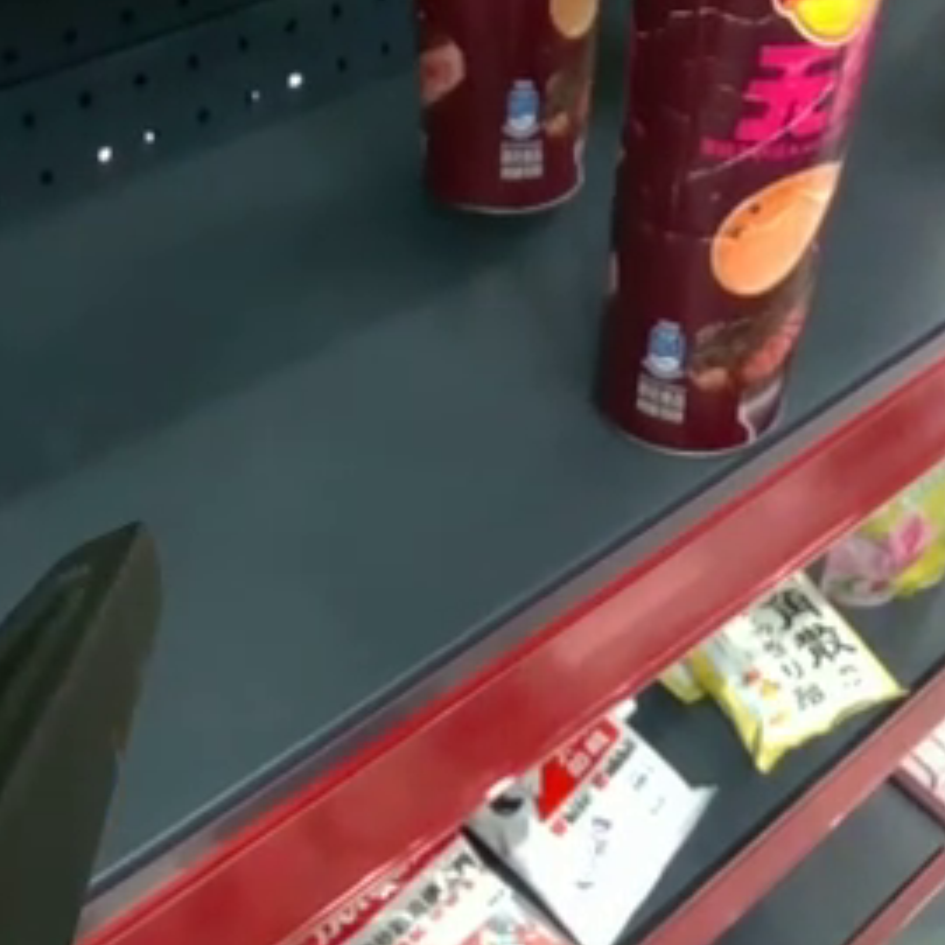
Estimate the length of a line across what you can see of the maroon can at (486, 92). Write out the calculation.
True span ≈ 6.2 cm
Opposite edges: (421, 92), (589, 92)
Apparent span = 589 − 421 = 168 px
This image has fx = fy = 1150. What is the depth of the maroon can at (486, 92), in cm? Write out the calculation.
Depth = focal length × true span / apparent span = 1150 × 6.2 / 168 = 42.4 cm
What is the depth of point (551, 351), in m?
0.419
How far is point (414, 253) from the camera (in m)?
0.458
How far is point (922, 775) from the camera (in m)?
1.242
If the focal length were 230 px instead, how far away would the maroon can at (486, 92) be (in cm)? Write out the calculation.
Depth = focal length × true span / apparent span = 230 × 6.2 / 168 = 8.5 cm
